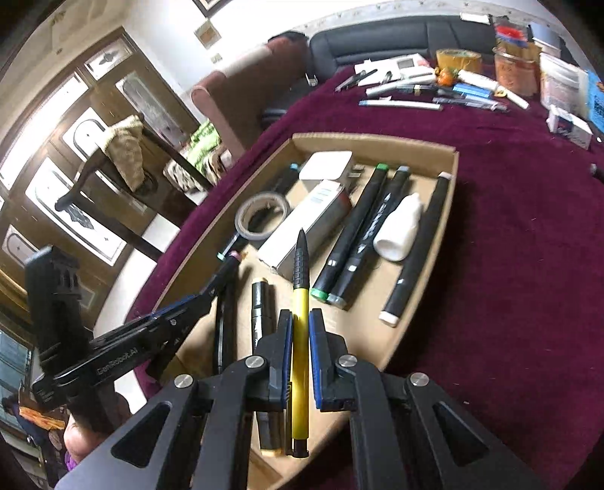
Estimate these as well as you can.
Question: How far away from the viewer does the yellow pen seen at (301,332) sit? Reply in plain English.
Answer: The distance from the camera to the yellow pen seen at (301,332) is 114 mm.

Question: Work out whether the pale floor seen at (151,234) or the tan cloth seen at (127,149) is the more distant one. Reply in plain English.
Answer: Looking at the pale floor seen at (151,234) and the tan cloth seen at (127,149), the one further back is the pale floor.

Question: Is the camera more than 120 mm away from pixel (186,344)?
Answer: yes

Question: Please tell me the depth of the dark wooden chair seen at (165,193) as seen from the camera. Reply in plain English.
Answer: From the look of it, the dark wooden chair seen at (165,193) is 609 mm from the camera.

